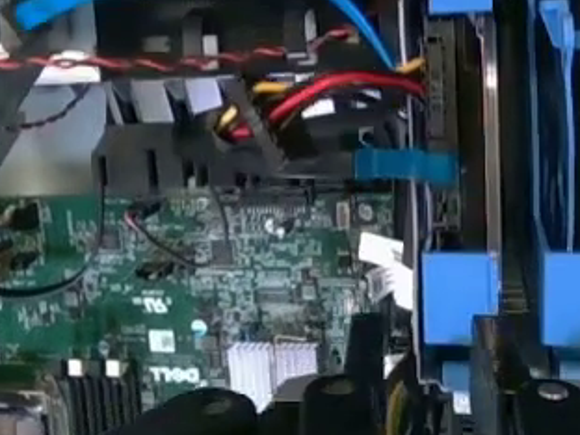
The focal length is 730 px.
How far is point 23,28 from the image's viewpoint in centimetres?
22.9

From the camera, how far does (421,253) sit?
8.13 inches

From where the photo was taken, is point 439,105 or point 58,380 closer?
point 439,105

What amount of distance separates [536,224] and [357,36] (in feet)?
0.281

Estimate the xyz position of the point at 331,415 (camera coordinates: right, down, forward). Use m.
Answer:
(0.006, 0.027, 0.103)

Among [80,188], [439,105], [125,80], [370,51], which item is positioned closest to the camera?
[439,105]

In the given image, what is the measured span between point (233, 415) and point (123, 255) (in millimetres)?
288

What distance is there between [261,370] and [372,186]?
0.107 meters

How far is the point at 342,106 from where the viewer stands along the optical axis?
25.3 centimetres

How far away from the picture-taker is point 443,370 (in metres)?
0.207

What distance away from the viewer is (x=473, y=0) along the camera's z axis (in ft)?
0.583

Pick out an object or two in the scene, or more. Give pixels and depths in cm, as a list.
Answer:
- disk [487, 162]: 19.5 cm

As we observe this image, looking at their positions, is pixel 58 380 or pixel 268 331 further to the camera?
pixel 58 380

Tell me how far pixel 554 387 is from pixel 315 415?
38 mm

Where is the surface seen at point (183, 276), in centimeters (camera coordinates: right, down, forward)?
(-5.2, 2.8, 37.7)

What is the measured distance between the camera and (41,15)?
8.60 inches

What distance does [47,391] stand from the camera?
16.14 inches

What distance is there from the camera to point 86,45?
0.887 ft
